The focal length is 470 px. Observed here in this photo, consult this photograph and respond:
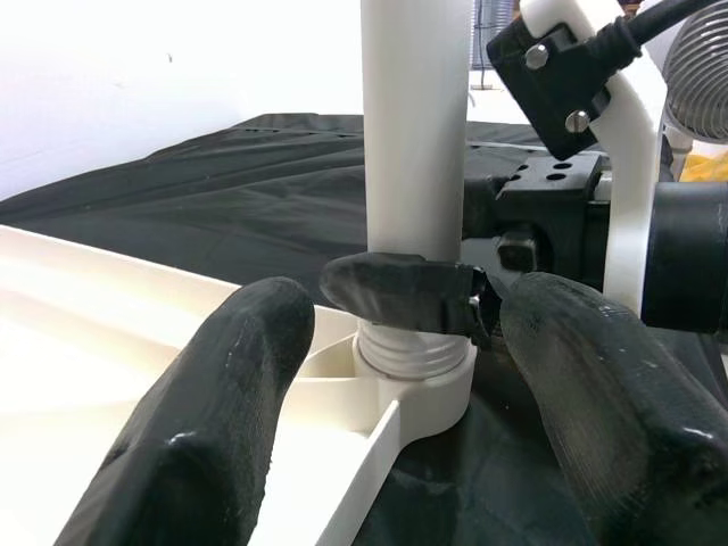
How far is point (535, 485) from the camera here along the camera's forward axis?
177 millimetres

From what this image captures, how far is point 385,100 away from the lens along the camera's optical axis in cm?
14.8

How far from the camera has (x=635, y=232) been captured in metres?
0.122

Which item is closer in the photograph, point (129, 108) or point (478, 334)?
point (478, 334)

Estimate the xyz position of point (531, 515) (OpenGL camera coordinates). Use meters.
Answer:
(0.059, -0.088, -0.166)

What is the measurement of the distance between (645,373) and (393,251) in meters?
0.111

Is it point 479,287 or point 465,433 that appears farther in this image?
point 465,433

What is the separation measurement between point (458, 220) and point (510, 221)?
1.8 cm

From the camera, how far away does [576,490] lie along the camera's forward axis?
7.3 centimetres

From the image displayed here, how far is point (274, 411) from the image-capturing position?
82 millimetres

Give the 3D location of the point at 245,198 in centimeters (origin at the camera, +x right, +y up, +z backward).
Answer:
(-11.8, 6.9, -44.7)

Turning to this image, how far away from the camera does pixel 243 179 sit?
498 millimetres

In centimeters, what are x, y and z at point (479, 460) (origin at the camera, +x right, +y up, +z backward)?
(4.5, -7.7, -18.9)

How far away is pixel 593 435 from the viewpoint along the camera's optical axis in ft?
0.220

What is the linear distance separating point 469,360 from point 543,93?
0.363 ft

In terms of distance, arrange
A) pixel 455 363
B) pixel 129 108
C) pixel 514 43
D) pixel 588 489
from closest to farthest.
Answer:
pixel 588 489, pixel 514 43, pixel 455 363, pixel 129 108

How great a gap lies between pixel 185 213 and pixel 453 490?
34.2 cm

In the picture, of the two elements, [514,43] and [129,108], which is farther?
[129,108]

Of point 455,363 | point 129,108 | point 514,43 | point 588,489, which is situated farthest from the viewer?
point 129,108

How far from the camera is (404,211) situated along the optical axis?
0.159 metres

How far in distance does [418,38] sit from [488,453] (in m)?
0.158

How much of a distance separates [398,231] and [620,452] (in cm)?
11.0

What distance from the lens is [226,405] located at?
60 mm
